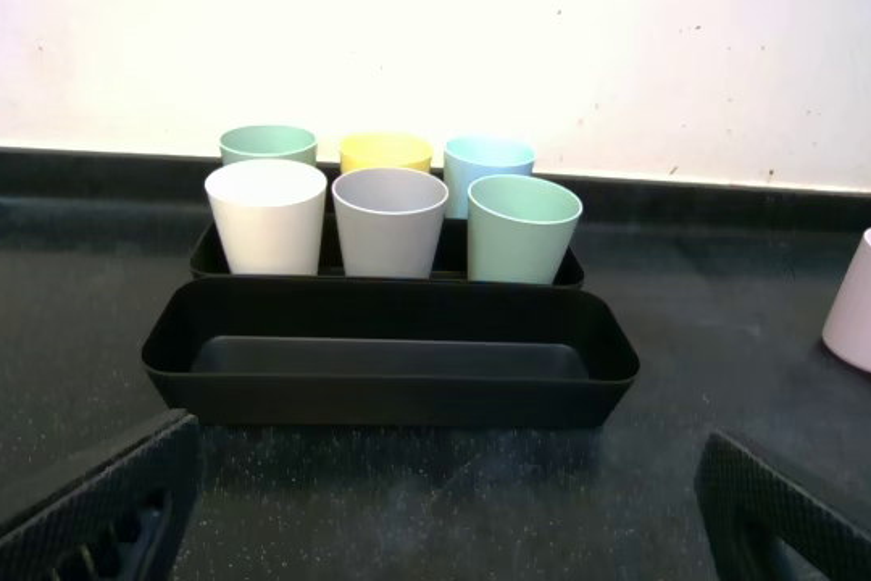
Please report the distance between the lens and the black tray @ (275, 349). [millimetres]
339 mm

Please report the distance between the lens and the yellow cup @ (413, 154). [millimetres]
457 mm

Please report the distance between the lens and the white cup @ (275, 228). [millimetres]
330 mm

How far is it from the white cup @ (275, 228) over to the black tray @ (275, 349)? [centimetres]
7.8 cm

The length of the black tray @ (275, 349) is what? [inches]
10.6 in

